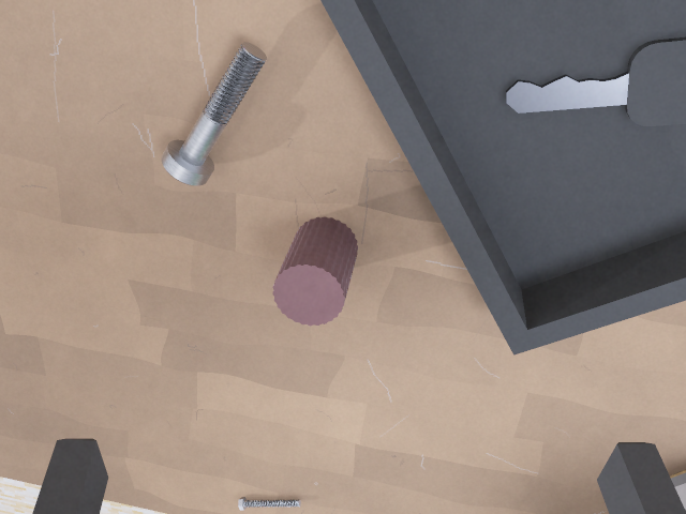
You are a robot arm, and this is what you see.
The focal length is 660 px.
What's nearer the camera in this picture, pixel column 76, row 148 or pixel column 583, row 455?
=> pixel column 76, row 148
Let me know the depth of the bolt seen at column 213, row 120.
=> 18.3 cm
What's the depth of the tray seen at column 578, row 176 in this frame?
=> 18.5 cm
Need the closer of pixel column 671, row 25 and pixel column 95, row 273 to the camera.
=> pixel column 671, row 25
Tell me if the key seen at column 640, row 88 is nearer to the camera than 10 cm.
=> no
